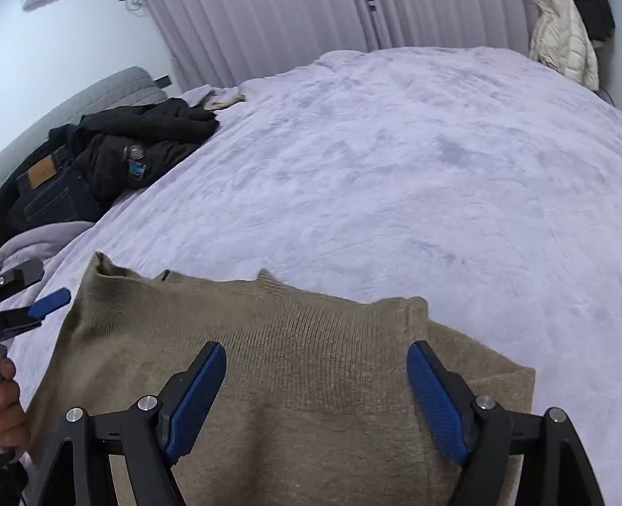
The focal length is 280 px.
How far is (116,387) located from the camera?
0.591 ft

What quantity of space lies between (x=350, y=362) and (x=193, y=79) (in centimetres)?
228.4

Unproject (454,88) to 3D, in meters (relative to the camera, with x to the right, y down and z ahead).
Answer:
(0.273, -0.323, 0.425)

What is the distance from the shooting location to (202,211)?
357 millimetres

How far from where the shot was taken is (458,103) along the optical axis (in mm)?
368

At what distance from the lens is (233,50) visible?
1.437 m

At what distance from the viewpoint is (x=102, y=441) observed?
0.051 metres

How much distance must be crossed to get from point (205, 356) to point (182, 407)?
29 mm

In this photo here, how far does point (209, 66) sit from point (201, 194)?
1.821 metres

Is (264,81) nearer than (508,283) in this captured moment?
No

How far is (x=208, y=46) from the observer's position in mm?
1455

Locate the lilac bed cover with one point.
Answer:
(413, 165)

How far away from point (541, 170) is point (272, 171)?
1.082 ft

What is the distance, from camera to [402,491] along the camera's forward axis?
0.282ft

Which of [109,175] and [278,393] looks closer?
[278,393]

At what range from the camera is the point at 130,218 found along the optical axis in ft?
1.557

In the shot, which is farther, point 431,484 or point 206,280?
point 206,280

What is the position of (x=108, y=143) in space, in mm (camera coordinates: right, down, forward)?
(-473, -267, 498)
